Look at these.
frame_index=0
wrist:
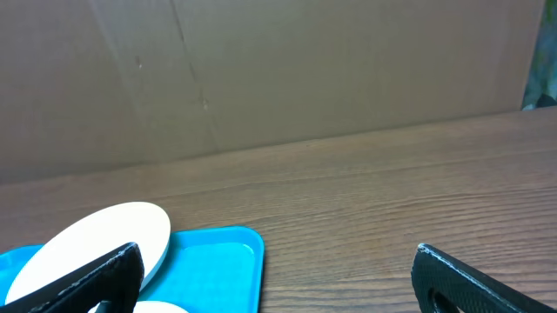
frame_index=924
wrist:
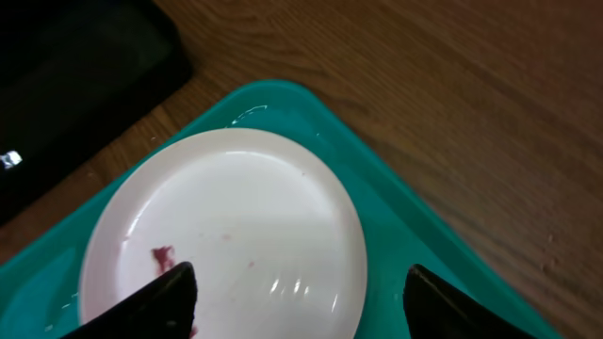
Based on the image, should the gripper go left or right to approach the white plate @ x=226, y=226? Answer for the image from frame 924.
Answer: left
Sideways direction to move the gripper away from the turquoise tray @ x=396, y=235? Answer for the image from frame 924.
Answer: left
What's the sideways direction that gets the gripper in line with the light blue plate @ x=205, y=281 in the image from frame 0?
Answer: left
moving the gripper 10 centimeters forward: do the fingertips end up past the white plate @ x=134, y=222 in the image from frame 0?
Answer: no
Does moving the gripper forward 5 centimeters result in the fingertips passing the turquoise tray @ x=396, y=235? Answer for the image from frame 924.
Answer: no
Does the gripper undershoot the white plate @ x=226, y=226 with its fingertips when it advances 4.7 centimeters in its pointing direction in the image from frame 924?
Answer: yes
